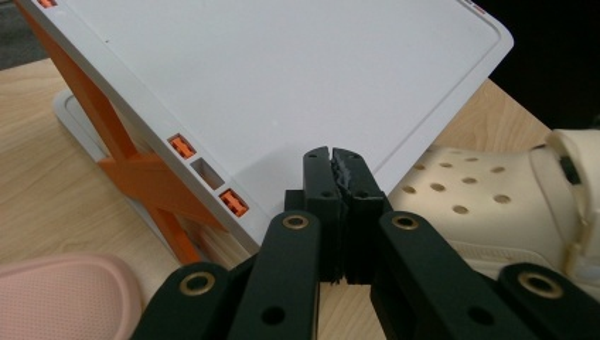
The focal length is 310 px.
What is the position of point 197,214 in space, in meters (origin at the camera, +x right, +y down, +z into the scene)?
(-0.046, 0.020, 0.136)

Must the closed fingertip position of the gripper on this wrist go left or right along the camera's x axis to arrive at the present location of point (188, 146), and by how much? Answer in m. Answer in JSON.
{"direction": "left", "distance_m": 0.048}

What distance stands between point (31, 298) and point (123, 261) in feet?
0.18

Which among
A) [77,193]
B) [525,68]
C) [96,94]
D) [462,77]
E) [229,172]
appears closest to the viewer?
[229,172]

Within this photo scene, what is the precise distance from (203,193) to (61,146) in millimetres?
239

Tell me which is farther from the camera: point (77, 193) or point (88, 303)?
point (77, 193)

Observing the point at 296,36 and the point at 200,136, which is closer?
the point at 200,136

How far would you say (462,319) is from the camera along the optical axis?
0.153ft

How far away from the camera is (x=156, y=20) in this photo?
0.13 m

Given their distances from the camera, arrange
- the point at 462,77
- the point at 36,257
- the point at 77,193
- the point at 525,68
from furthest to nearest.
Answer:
the point at 525,68, the point at 77,193, the point at 36,257, the point at 462,77

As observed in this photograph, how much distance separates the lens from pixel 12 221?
22.5cm

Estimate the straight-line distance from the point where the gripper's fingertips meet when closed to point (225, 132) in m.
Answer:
0.04

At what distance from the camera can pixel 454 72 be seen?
6.95 inches

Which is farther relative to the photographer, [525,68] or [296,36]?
[525,68]

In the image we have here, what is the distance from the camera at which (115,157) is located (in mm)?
172

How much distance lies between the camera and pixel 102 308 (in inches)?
7.72

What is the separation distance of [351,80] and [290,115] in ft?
0.14

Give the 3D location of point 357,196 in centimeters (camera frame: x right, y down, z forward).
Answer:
(1.5, 0.7, 7.9)

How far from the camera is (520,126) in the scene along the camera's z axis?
47.5cm

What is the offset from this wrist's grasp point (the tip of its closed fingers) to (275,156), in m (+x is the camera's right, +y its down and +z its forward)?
(-0.019, -0.007, 0.004)

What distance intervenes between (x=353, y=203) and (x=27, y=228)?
0.26m

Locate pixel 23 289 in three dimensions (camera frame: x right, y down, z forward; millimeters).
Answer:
(-171, 74, 189)

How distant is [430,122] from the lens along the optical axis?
147 millimetres

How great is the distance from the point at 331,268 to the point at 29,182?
0.28 metres

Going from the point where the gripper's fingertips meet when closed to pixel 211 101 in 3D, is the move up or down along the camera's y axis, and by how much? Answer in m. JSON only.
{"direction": "up", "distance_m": 0.029}

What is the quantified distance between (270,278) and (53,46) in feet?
0.49

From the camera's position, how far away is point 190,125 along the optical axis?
0.365 feet
